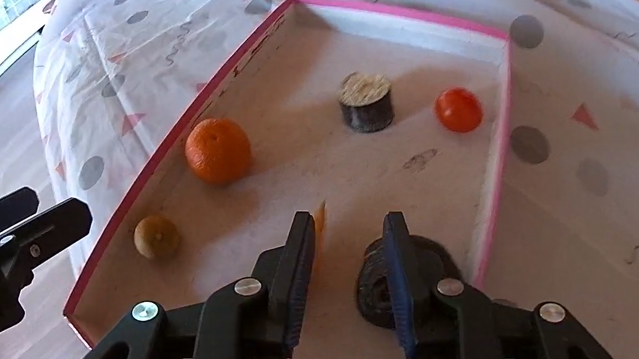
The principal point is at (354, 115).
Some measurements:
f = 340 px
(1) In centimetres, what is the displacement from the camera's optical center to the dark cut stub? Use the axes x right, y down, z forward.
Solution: (1.2, -1.6, 20.1)
